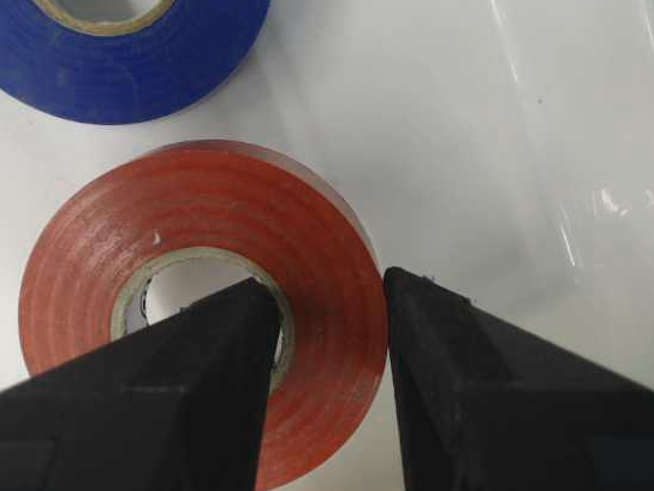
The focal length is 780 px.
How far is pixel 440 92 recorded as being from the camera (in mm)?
204

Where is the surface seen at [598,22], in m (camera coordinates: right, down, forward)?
(0.061, -0.050, 0.176)

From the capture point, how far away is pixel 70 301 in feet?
0.47

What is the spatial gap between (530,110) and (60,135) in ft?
0.39

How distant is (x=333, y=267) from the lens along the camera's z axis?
14.7 centimetres

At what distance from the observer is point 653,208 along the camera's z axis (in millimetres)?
182

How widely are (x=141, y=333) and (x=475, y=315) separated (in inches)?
2.00

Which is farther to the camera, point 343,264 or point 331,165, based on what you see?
point 331,165

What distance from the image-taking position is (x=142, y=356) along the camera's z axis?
103 millimetres

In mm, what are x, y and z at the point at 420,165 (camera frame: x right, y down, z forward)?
(25, -21, 206)

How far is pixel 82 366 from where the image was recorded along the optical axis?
0.10 metres

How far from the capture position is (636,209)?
0.19 meters

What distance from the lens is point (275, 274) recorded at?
0.484 feet

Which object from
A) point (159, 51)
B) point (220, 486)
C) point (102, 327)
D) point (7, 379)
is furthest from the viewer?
point (7, 379)

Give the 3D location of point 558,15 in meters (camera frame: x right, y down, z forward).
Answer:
(0.055, -0.055, 0.186)

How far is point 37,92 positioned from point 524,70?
0.12m

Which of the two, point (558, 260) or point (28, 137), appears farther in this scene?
point (558, 260)

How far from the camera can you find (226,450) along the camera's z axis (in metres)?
0.11

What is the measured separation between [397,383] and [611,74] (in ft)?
0.30

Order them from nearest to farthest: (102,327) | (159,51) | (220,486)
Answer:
(220,486) → (102,327) → (159,51)

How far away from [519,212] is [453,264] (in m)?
0.02

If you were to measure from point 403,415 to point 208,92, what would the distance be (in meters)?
0.09
